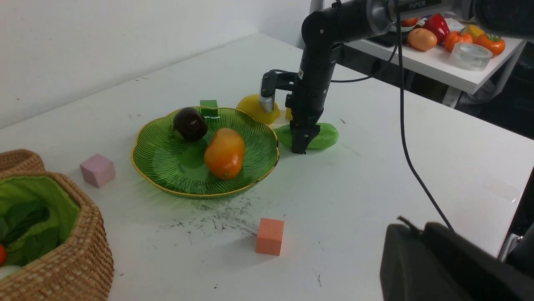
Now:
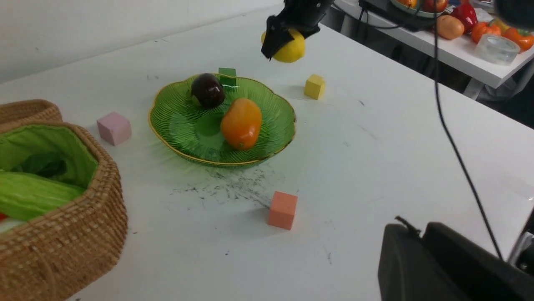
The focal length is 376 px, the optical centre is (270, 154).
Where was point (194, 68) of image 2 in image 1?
[176, 102]
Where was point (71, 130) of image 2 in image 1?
[53, 178]
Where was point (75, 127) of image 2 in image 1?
[56, 175]
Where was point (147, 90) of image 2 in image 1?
[129, 129]
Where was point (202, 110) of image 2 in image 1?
[185, 143]
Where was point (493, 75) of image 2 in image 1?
[469, 81]
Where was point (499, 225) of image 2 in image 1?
[487, 230]
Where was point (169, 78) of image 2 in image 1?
[151, 115]
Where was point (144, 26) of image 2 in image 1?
[123, 66]
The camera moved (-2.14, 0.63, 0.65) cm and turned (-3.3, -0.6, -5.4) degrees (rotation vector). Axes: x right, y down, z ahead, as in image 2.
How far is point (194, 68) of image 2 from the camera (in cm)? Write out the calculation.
Same point in image 1: (176, 102)
Lens distortion: small
With the camera's turn undone = (176, 102) rotated by (3.3, 0.6, 5.4) degrees = (186, 71)
Disparity in x = 186 - 194 = -8 px, too small to triangulate
Depth by eye ≈ 80.4 cm
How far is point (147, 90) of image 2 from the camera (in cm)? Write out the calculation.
Same point in image 1: (129, 129)
Lens distortion: small
With the camera's turn undone = (129, 129) rotated by (3.3, 0.6, 5.4) degrees = (137, 94)
Disparity in x = 137 - 147 = -10 px
Pixels from centre = 137 - 270 = -133 px
Depth = (focal length × move right - pixels from centre × move ahead) / disparity = (376 × (-2.14) - (-133) × 0.65) / (-10) = (-804.64 - (-86.45)) / (-10) = -718.19 / (-10) = 71.8 cm
